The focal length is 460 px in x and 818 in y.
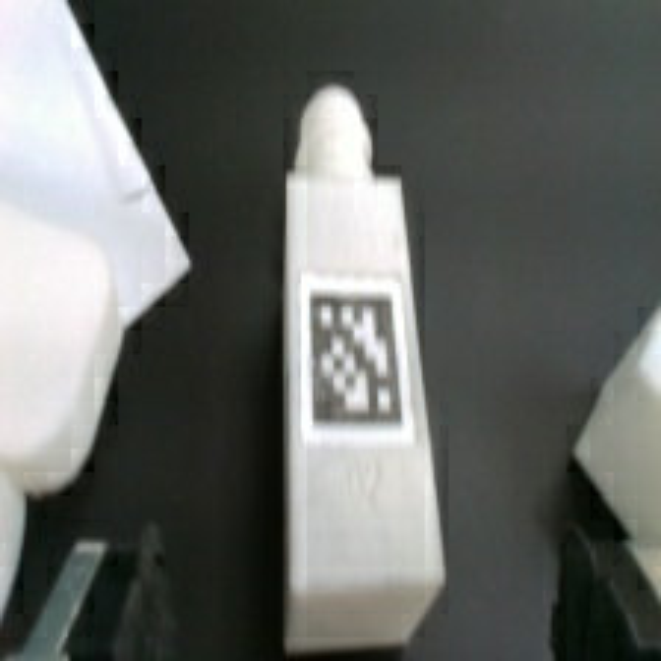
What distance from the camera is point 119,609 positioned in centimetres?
7.0

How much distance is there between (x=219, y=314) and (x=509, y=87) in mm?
125

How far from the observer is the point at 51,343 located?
4.16 inches

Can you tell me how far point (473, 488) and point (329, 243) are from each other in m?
0.057

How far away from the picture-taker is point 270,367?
0.136m

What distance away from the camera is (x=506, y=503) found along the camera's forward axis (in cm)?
13.1

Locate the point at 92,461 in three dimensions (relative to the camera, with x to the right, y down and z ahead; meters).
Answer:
(-0.063, 0.020, 0.121)

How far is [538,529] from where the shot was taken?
130 mm

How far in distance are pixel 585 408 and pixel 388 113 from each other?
87 mm

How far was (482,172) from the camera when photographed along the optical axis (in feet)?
0.556

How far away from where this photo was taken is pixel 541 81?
189 millimetres

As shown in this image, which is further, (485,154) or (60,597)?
(485,154)

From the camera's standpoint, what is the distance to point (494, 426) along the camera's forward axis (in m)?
0.138

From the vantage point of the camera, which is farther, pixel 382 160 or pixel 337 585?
pixel 382 160

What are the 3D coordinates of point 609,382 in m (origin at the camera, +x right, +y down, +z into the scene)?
(0.082, 0.010, 0.140)

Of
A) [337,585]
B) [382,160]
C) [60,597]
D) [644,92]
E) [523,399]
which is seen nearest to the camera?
[60,597]

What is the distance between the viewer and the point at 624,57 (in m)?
0.201

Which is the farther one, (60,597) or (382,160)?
(382,160)

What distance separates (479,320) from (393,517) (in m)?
0.069

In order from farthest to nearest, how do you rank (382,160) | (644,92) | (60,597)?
1. (644,92)
2. (382,160)
3. (60,597)

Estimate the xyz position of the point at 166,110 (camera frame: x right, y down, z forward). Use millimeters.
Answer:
(-58, -42, 161)

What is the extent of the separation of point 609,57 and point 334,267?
0.156m
